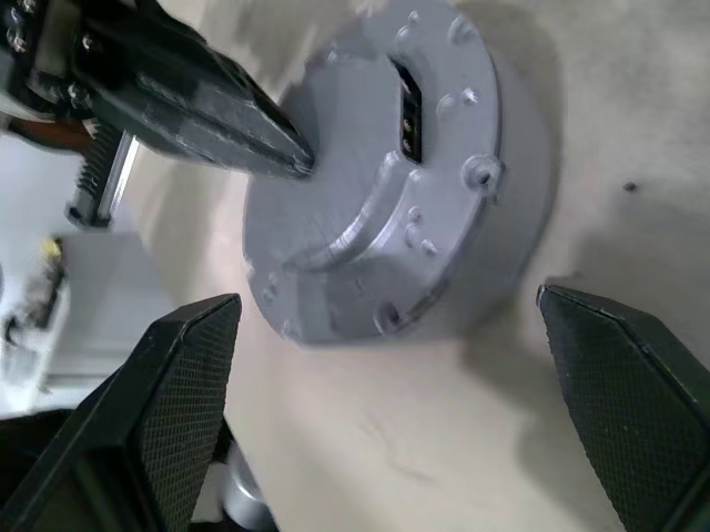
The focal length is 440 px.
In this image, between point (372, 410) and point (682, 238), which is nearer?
point (682, 238)

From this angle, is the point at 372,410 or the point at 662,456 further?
the point at 372,410

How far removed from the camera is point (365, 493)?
0.12m

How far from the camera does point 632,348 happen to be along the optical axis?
67mm

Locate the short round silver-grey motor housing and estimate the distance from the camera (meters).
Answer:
(444, 278), 0.094 meters

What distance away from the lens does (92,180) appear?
15.6cm

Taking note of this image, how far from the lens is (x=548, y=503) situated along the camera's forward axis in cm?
8.9

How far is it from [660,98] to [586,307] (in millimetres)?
46

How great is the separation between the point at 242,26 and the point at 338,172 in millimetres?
172

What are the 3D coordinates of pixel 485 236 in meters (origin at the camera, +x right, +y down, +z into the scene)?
(0.029, -0.006, 0.094)

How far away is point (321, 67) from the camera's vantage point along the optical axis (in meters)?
0.12

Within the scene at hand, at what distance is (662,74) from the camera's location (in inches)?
3.40

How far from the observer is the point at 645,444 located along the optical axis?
0.207 ft

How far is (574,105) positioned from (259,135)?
0.07 m

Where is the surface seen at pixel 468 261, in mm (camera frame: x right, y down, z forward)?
(26, -1, 95)

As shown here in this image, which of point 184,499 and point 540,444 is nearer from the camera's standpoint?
point 184,499

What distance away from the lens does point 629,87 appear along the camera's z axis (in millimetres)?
90

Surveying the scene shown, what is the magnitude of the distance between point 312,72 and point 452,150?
0.181ft
